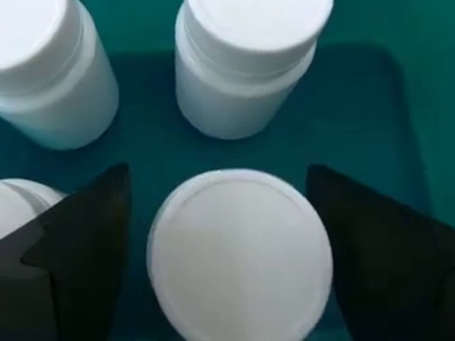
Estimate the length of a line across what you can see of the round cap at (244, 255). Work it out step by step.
Real span ≈ 3.5 cm
Opposite edges: (148, 255), (331, 255)
Apparent span = 331 - 148 = 183 px
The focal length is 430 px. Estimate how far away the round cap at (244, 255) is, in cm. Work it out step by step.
Depth = focal length × real span / apparent span = 430 × 3.5 / 183 = 8.2 cm
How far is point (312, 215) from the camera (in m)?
0.084
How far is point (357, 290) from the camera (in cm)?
8.2
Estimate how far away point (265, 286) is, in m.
0.080
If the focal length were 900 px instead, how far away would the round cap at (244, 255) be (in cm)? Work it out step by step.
Depth = focal length × real span / apparent span = 900 × 3.5 / 183 = 17.2 cm
